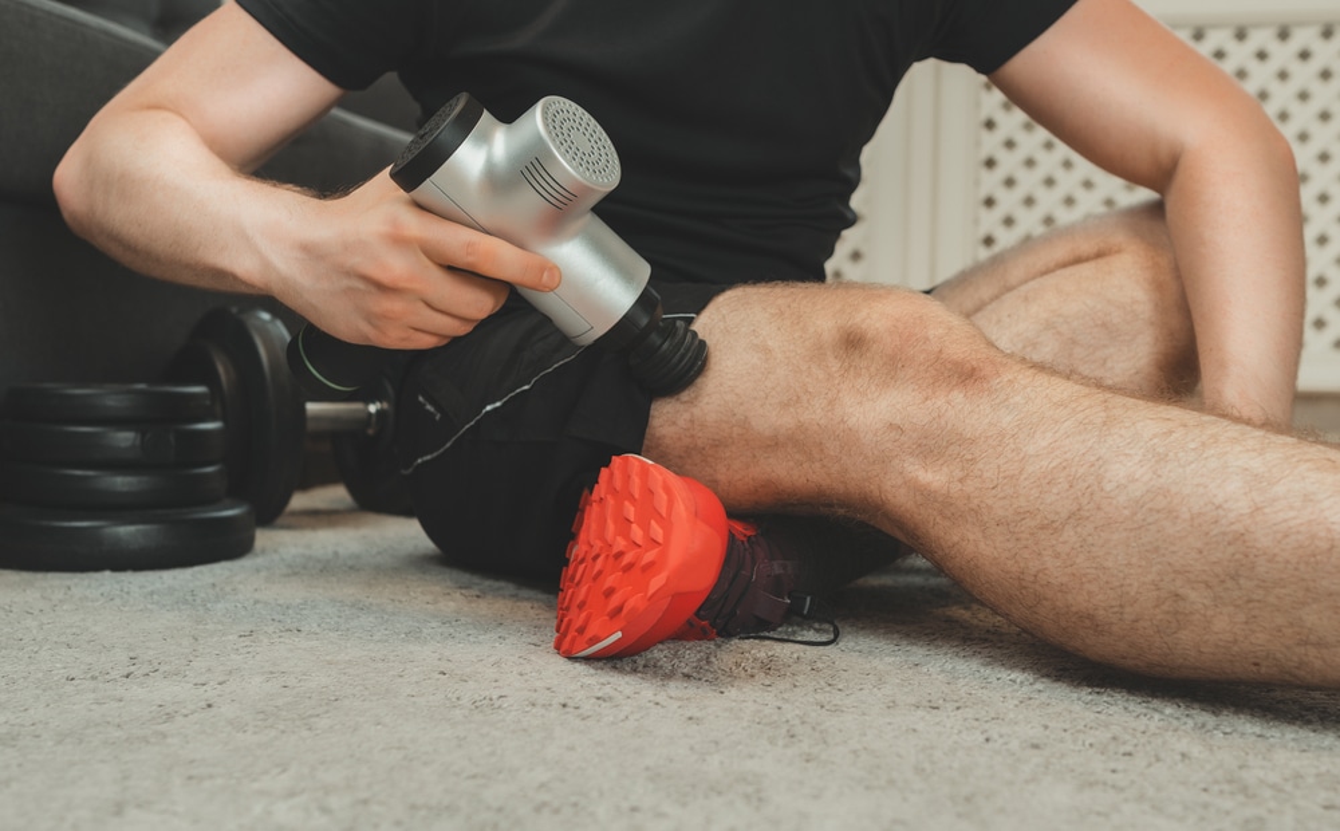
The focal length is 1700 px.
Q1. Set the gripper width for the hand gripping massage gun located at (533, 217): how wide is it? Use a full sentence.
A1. Measured across, the hand gripping massage gun located at (533, 217) comes to 0.20 m.

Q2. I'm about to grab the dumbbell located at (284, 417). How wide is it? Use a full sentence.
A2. Edge to edge, the dumbbell located at (284, 417) spans 0.17 m.

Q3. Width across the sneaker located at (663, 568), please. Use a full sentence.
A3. Measured across, the sneaker located at (663, 568) comes to 0.10 m.

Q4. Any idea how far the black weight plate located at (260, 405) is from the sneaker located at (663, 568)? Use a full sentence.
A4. Between the black weight plate located at (260, 405) and the sneaker located at (663, 568), the distance is 0.64 m.

